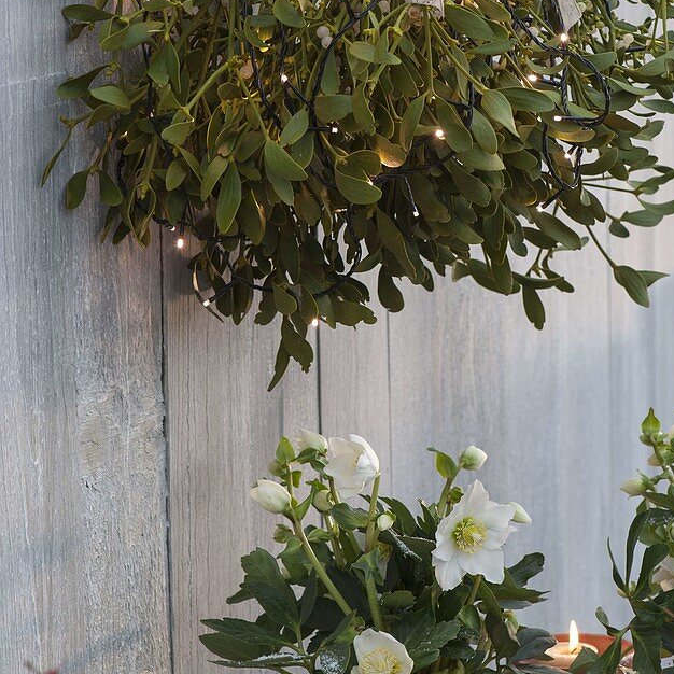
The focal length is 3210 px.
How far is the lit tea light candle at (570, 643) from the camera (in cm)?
250.8
